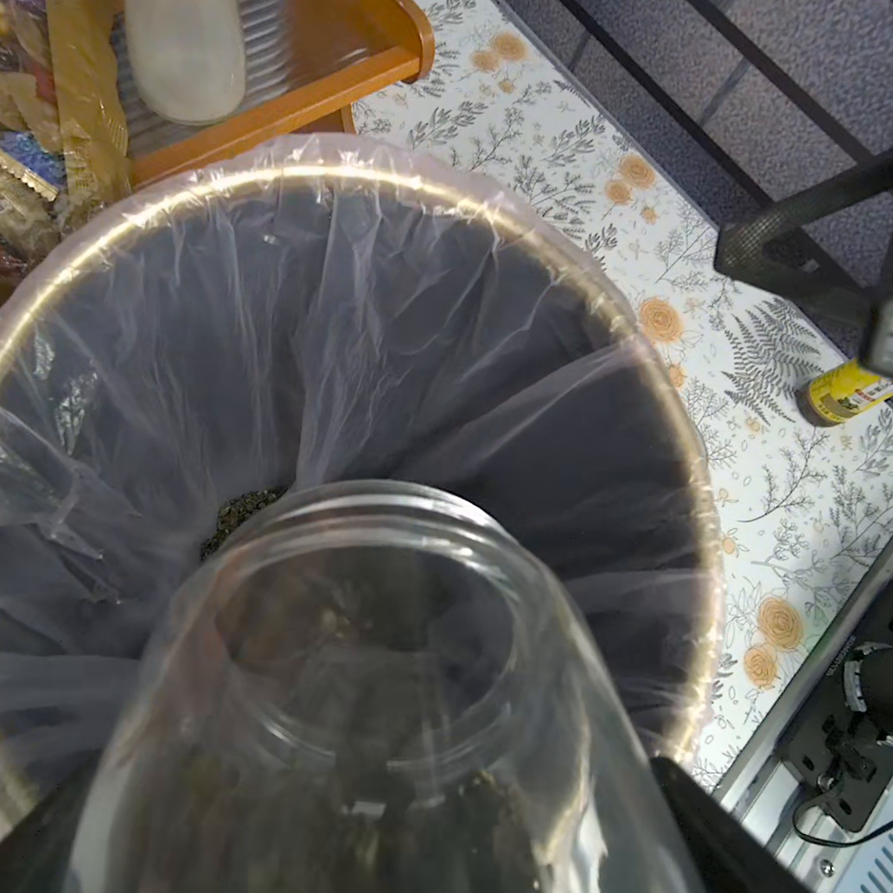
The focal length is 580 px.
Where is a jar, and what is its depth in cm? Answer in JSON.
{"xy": [182, 24], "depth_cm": 29.8}
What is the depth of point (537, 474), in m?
0.255
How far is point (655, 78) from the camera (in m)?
0.652
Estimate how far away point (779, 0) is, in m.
0.533
